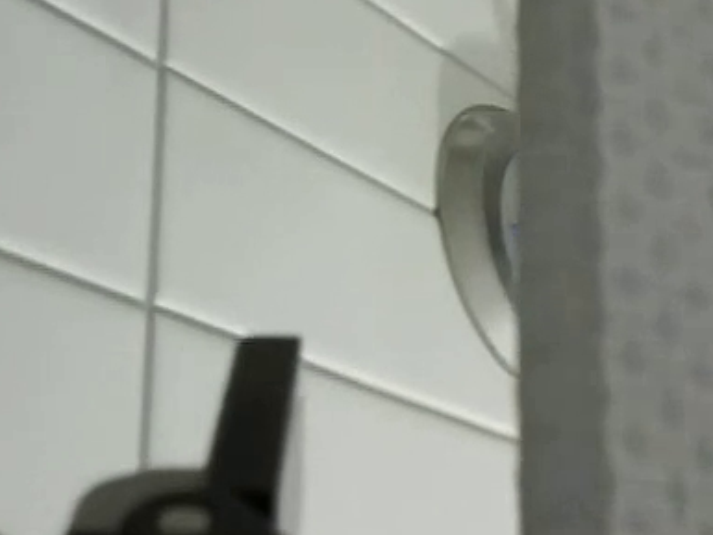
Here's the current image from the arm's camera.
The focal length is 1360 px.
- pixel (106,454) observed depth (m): 0.33
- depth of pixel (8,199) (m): 0.33
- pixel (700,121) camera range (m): 0.19
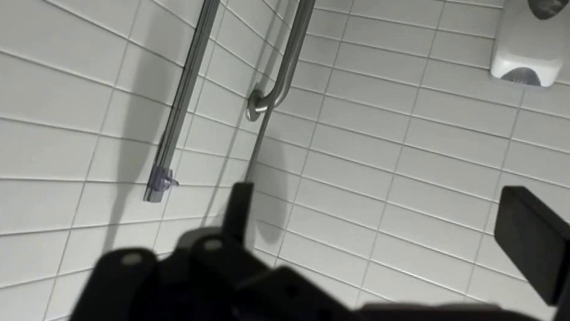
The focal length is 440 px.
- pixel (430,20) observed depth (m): 1.05
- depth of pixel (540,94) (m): 0.97
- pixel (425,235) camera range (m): 1.03
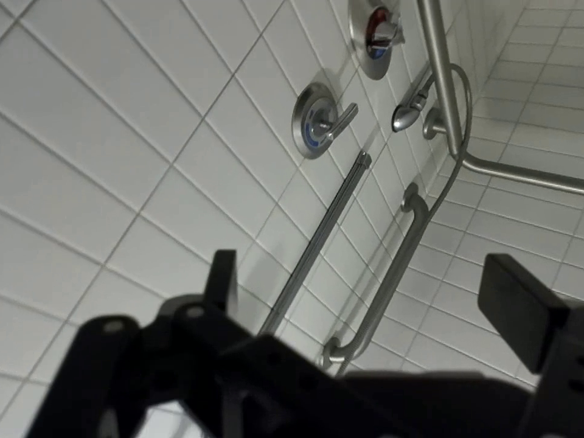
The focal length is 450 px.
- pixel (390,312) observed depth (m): 1.14
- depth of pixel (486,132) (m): 1.29
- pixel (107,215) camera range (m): 0.51
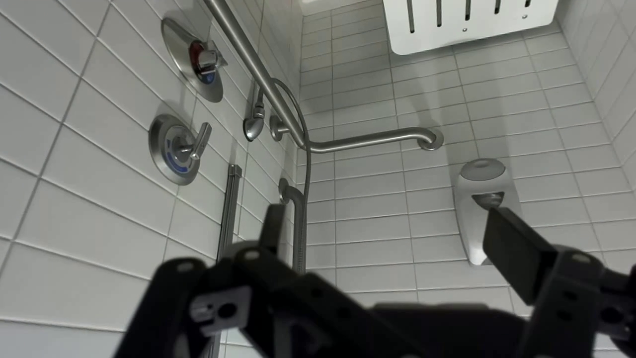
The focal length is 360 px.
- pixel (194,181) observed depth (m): 0.68
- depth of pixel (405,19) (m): 1.17
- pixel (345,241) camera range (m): 1.09
